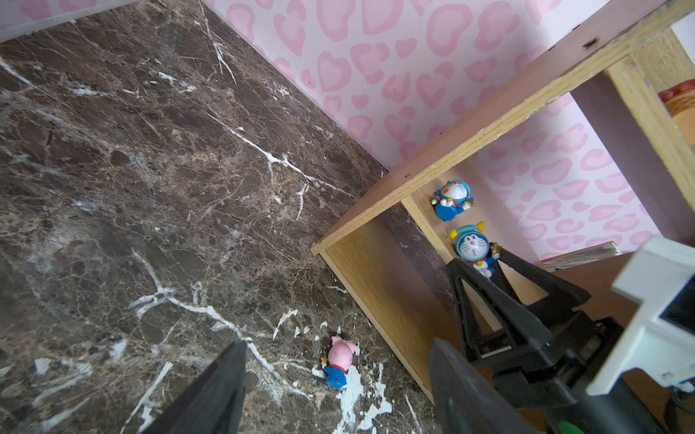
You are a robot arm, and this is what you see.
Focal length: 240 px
left or right to line up w/ the small blue toy @ (452, 201)?
A) left
B) right
Answer:
B
How much approach distance remains between the fingertips and the pink-hooded figurine?
A) 0.130 m
B) 0.062 m
Answer:
A
To get my fingers lined up with the pink-hooded figurine, which way and how far do I move sideways, in m?
Answer:
right: 0.002 m
In gripper-forward terms, how far away is the small blue toy @ (452, 201) from the tips?
A) 0.056 m
B) 0.097 m
C) 0.287 m
D) 0.166 m
Answer:
D
